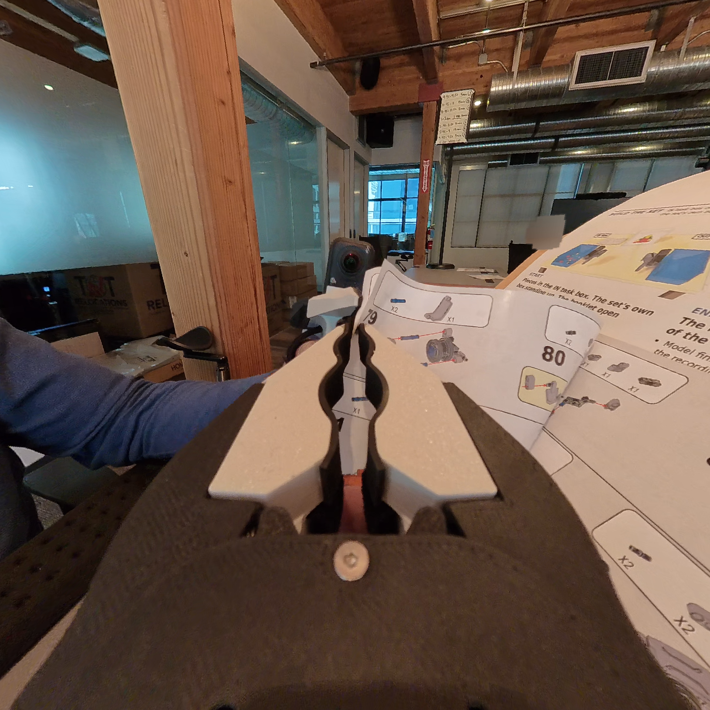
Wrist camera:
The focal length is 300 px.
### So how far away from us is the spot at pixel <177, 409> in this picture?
Around 39.2 cm

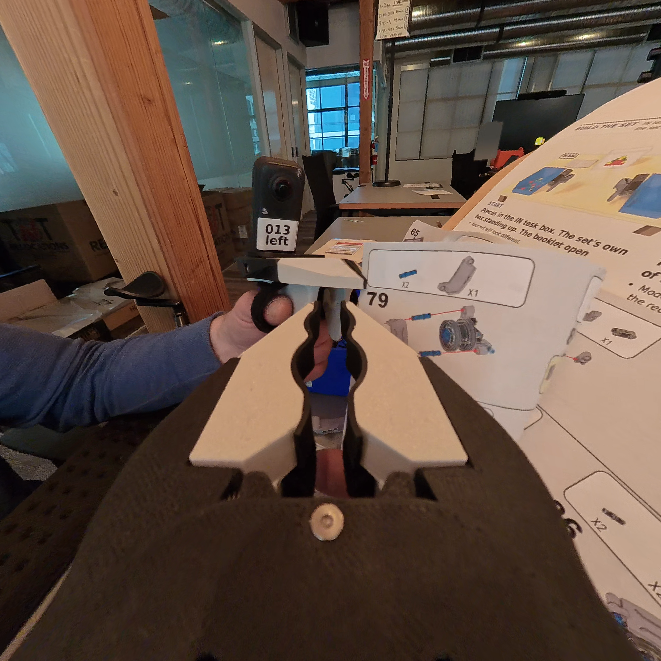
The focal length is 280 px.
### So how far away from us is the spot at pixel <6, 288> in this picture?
Around 200.1 cm

